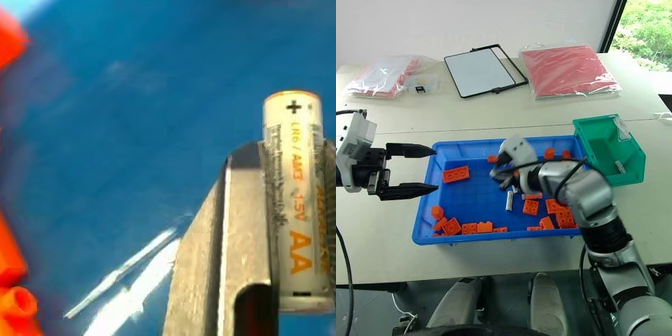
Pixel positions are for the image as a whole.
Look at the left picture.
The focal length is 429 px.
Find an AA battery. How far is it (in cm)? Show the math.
Position in the image: (293, 194)
Endpoints: (291, 91), (301, 310)
Apparent size = sqrt((301 - 291)^2 + (310 - 91)^2) = 219 px
Physical size ≈ 4.7 cm
Depth = focal length * physical size / apparent size = 429 * 4.7 / 219 = 9.2 cm
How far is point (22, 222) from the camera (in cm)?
13.8
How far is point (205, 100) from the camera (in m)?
0.137
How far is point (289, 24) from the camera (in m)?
0.137
